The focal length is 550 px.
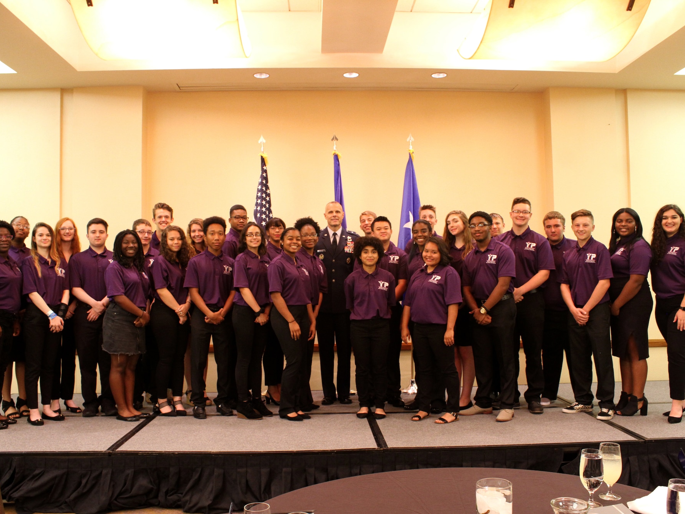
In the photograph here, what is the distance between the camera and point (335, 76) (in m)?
6.30

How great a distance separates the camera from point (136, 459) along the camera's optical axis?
3480 millimetres

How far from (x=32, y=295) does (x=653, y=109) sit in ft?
22.9

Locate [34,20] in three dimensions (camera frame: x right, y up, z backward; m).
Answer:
(-2.88, 2.21, -5.11)

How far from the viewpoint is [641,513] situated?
155 centimetres

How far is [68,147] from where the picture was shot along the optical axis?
21.2 feet

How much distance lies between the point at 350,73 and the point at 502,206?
8.14 ft

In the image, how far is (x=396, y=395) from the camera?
4.76 metres

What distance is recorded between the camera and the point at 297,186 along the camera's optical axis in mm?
6786

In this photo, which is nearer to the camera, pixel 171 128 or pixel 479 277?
pixel 479 277

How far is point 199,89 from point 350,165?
206cm

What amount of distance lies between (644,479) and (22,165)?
683cm

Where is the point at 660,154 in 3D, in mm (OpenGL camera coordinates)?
(3805, 1228, -6631)

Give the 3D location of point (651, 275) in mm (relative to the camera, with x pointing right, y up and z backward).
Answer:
(2401, -147, -4303)

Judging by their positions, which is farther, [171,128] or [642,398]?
[171,128]

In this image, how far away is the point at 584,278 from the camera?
443 cm

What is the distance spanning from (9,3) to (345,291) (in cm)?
380

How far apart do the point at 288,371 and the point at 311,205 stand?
9.52ft

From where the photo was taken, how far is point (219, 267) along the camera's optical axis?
448 cm

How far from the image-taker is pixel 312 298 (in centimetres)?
453

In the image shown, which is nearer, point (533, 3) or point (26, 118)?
point (533, 3)
